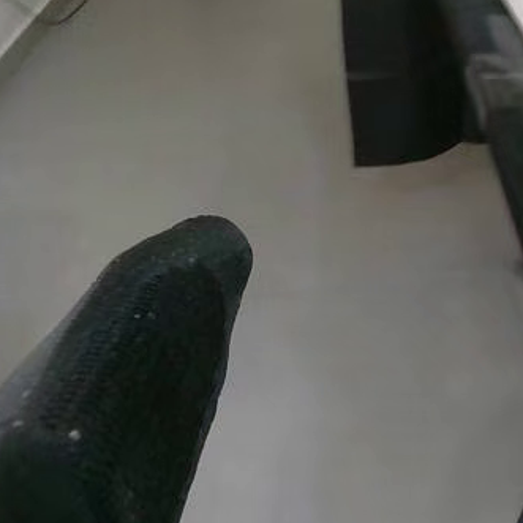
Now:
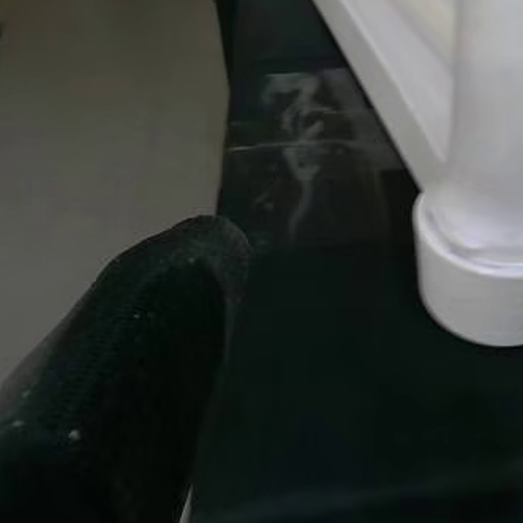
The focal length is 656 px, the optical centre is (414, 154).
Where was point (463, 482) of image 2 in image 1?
out of view
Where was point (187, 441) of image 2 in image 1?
on the gripper
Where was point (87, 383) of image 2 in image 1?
on the gripper
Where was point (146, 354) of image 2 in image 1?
on the gripper
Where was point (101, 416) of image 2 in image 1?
on the gripper
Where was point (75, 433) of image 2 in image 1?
on the gripper
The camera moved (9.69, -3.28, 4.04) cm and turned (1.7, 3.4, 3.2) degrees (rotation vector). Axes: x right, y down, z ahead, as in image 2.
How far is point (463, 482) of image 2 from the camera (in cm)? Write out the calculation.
Match in image 1: out of view, so can't triangulate
Estimated depth ≈ 18.1 cm
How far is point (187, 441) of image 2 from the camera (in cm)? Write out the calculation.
Match in image 1: it moves with the camera, so can't triangulate
Estimated depth ≈ 7.5 cm
